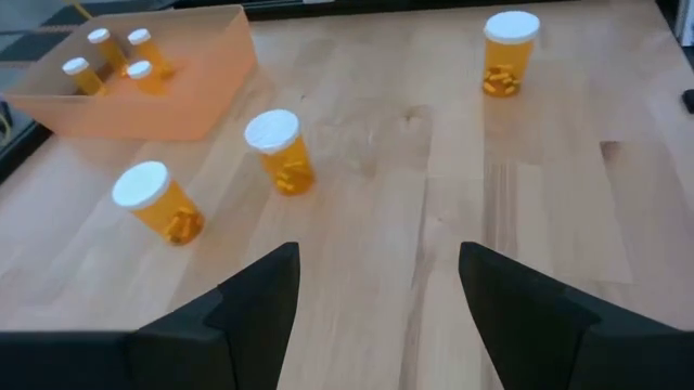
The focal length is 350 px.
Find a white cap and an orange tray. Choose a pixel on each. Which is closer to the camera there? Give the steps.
White cap: at (512, 27), depth ≈ 30.9 cm
Orange tray: at (201, 36), depth ≈ 48.1 cm
Compare the depths: 30.9 < 48.1
Closer: white cap
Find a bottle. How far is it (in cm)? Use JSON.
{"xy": [76, 68], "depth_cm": 42.1}
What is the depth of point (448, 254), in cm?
26.0
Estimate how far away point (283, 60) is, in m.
0.47
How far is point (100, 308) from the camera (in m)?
0.28
